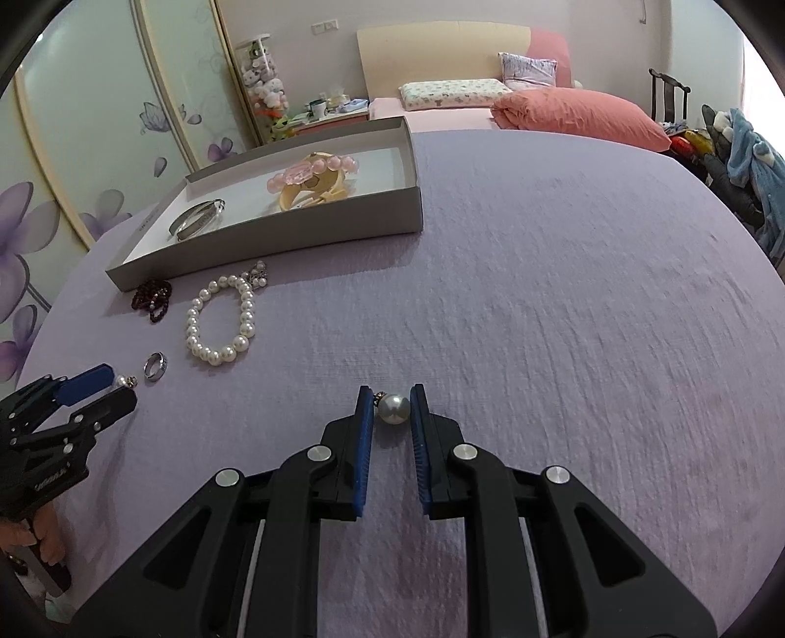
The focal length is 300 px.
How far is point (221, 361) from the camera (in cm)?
15.7
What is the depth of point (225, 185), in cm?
34.2
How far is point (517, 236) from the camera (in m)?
0.190
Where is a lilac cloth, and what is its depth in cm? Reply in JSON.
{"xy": [540, 295], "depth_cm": 15.6}
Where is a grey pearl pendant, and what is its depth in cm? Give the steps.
Position in the image: (394, 409)
Endpoints: (392, 393), (392, 425)
Span in the image = 425 - 393 = 32 px
True span ≈ 1.4 cm
Depth = focal length × true span / span in the image = 300 × 1.4 / 32 = 13.1 cm
